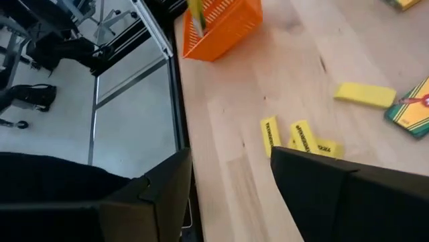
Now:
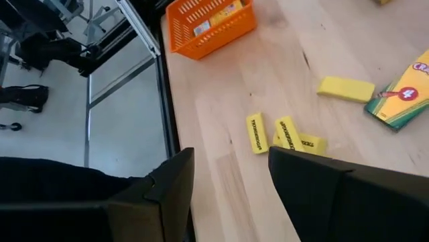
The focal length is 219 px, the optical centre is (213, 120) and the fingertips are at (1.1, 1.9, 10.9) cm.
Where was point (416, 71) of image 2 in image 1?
out of view
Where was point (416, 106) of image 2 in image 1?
out of view
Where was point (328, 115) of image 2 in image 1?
[345, 121]
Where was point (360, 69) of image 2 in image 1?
[380, 75]
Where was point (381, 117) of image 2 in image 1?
[402, 124]
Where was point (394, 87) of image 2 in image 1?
[416, 94]
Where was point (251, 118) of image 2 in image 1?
[265, 121]
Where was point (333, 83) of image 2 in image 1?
[351, 88]
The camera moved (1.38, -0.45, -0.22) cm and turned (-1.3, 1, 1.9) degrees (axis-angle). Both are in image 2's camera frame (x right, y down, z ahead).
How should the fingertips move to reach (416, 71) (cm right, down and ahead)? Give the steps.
In image 1: out of view, so can't triangulate
Depth ~ 21.8 cm
Right of the camera ~ 20.4 cm
Down from the camera ~ -4.9 cm
From the fingertips = (right, down, depth) - fingertips = (20.4, -4.9, 21.8) - (1.1, 1.9, 10.9) = (19.3, -6.8, 10.9) cm
Between the fingers? no
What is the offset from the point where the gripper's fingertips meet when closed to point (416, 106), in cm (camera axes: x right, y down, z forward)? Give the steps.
In image 1: out of view, so can't triangulate
Depth ~ 20.9 cm
Right of the camera ~ 19.6 cm
Down from the camera ~ -1.4 cm
From the fingertips = (right, down, depth) - fingertips = (19.6, -1.4, 20.9) - (1.1, 1.9, 10.9) = (18.5, -3.3, 10.0) cm
Between the fingers? no
